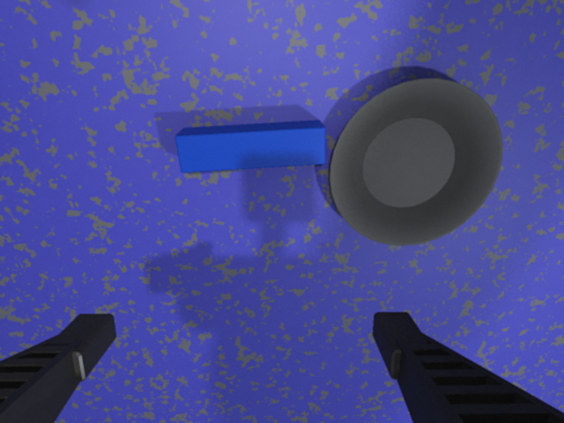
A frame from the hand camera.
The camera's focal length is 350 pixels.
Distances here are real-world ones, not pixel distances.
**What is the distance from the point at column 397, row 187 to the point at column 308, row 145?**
10.7 centimeters.

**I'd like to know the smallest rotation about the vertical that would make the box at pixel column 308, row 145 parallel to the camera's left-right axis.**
3°.

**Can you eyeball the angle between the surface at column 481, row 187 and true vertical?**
60°.

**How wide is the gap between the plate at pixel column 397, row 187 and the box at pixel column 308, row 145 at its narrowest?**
0.8 centimeters.

